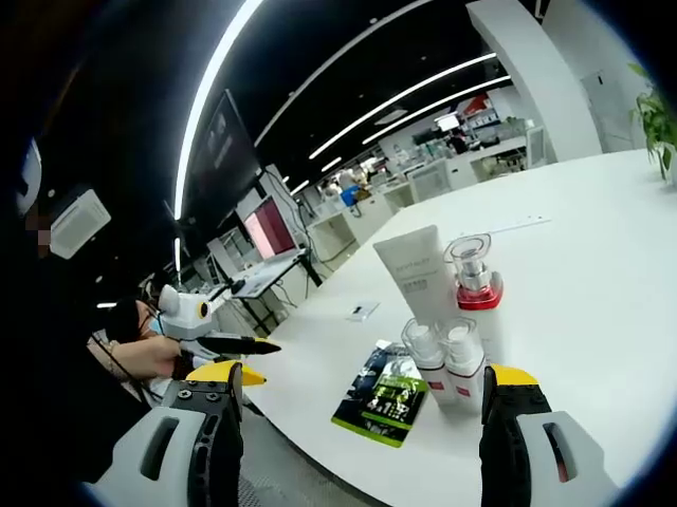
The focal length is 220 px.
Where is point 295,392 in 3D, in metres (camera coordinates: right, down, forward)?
(-0.103, 0.234, 0.345)

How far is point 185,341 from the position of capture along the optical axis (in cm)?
22.9

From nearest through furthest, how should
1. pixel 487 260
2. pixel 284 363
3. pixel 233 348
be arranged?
pixel 233 348
pixel 487 260
pixel 284 363

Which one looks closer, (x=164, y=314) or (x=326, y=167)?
(x=164, y=314)

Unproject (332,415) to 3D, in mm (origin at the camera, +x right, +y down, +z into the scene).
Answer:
(-28, 218, 264)

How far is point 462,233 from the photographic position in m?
0.57

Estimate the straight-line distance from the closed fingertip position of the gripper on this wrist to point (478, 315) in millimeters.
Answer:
94

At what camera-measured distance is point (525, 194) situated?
0.54 meters

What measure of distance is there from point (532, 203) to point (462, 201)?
14.34 inches

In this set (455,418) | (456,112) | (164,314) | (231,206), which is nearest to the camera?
(455,418)

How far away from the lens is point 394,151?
5.15 m

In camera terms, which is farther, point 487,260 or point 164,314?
point 487,260

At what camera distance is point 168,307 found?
0.23 meters

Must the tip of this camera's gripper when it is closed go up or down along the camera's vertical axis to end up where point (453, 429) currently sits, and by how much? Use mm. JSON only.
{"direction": "down", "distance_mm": 118}

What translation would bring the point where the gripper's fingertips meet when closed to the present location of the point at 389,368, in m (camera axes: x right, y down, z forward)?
(0.042, 0.096, 0.166)

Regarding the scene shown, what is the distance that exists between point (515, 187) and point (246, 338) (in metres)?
0.94

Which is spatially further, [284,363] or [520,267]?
[284,363]

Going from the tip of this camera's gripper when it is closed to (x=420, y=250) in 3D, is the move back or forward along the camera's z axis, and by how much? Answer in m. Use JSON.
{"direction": "forward", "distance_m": 0.050}

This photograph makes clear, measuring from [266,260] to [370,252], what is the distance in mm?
506

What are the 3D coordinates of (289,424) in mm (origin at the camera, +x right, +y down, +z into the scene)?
(-100, 256, 276)

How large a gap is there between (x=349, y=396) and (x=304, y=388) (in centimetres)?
10.8

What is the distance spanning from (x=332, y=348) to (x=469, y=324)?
12.81 inches

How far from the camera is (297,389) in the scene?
35.1 cm

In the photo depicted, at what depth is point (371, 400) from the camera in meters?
0.26

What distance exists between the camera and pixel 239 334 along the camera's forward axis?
1.67 meters

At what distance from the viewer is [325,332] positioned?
19.36 inches

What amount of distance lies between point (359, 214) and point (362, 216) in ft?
0.18
